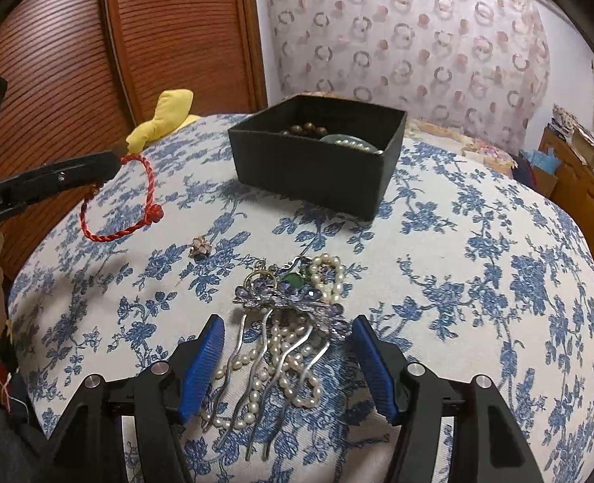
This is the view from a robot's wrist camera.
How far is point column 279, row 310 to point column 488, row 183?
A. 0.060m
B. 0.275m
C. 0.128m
B
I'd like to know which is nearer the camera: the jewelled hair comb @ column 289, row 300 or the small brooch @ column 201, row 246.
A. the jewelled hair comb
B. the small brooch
A
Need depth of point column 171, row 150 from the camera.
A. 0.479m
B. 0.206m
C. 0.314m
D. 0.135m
C
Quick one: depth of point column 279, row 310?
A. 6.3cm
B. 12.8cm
B
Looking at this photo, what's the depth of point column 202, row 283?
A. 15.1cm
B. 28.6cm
A
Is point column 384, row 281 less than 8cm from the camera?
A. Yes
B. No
B
